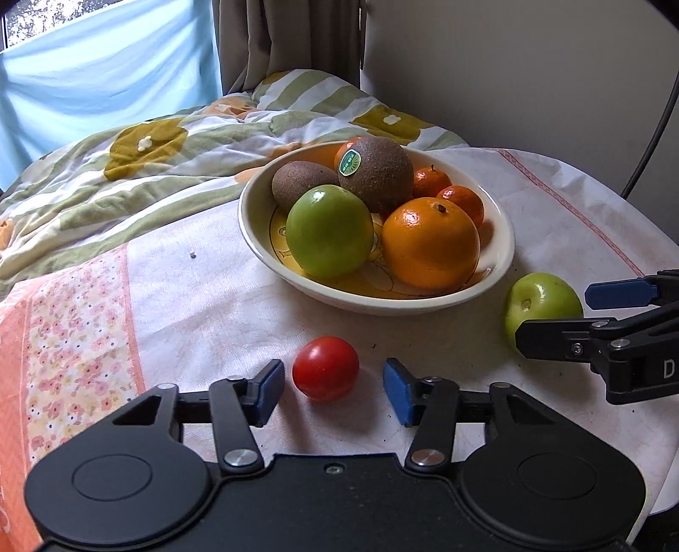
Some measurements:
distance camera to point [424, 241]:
16.8 cm
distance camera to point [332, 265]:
18.2 cm
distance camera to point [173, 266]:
21.6 cm
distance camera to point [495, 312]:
19.8 cm
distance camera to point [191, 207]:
53.8 cm
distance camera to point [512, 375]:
16.8 cm
